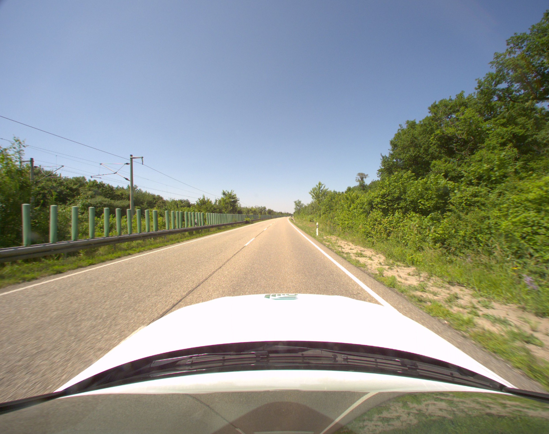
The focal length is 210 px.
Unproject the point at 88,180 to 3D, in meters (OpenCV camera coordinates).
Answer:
(-47.12, -8.66, 50.94)

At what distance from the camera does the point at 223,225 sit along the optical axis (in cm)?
2669

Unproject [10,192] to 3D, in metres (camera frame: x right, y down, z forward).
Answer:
(-9.65, -0.81, 7.40)

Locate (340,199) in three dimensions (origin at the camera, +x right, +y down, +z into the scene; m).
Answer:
(7.52, -1.95, 24.98)

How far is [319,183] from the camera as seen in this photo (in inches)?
1245

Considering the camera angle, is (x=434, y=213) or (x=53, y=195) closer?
(x=434, y=213)

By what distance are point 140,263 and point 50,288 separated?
232 centimetres

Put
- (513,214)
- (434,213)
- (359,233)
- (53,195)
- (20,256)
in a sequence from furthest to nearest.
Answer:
(359,233), (53,195), (434,213), (20,256), (513,214)

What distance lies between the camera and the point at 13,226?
7760mm

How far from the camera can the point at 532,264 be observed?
4.34 metres

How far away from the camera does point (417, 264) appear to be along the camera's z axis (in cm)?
688

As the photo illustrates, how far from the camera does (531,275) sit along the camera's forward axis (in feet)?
13.2

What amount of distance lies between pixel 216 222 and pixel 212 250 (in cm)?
1476

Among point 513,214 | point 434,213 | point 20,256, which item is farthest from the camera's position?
point 434,213

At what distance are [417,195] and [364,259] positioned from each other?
13.0 feet

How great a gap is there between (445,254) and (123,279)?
8944 mm

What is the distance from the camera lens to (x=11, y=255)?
532cm

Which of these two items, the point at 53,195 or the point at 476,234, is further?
the point at 53,195

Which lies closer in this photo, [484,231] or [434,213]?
[484,231]

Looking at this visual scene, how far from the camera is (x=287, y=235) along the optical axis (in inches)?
642

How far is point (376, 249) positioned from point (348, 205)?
845 centimetres

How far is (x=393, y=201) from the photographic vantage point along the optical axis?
35.7ft

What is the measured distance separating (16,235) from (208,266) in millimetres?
7952
